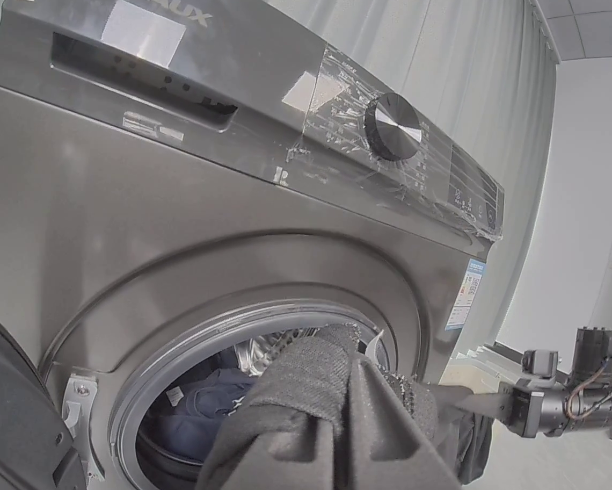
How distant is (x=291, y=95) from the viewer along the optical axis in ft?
0.576

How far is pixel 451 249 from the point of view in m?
0.329

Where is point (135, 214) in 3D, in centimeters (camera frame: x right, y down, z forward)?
(-10.7, -1.7, 16.1)

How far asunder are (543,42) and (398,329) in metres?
3.009

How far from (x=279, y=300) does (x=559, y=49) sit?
3449mm

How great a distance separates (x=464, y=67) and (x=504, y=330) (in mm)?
2122

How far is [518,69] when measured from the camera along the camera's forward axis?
4.402 ft

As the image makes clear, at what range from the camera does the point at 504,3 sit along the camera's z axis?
3.704 ft

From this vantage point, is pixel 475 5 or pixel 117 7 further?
pixel 475 5

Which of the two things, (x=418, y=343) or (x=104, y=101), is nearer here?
(x=104, y=101)

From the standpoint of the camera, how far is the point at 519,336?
6.276 ft

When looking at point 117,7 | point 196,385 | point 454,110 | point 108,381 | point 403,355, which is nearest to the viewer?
point 117,7

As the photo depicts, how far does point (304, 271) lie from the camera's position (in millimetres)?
243

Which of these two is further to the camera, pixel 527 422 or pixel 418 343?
pixel 418 343

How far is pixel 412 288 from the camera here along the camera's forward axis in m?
0.315

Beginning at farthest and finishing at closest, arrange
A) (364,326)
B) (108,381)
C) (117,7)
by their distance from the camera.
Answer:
(364,326)
(108,381)
(117,7)

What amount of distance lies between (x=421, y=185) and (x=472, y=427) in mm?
689

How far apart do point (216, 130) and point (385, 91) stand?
0.158 m

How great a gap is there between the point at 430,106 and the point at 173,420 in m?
1.291

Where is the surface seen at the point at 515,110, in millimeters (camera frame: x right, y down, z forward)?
(1396, -870, 1402)

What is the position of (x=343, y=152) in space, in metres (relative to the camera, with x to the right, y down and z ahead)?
(0.028, -0.071, 0.205)

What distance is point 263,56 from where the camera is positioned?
0.161 m

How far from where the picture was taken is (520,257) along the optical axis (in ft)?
6.308
